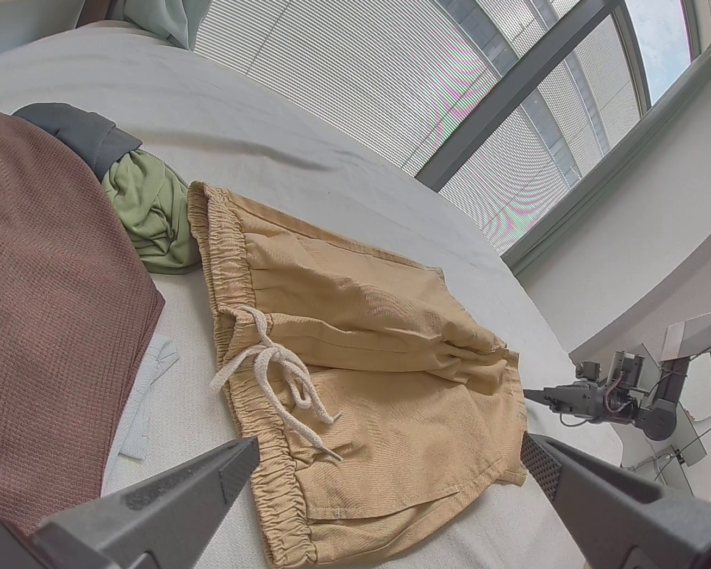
| depth at the spot at pixel (380, 93) | 110.6cm |
| est. distance the spot at pixel (513, 105) to the spot at pixel (266, 323) | 157.4cm |
| viewer distance to the spot at pixel (481, 507) | 22.9cm |
| distance camera to the spot at pixel (266, 323) | 19.3cm |
| the spot at pixel (516, 294) range from camera | 100.1cm |
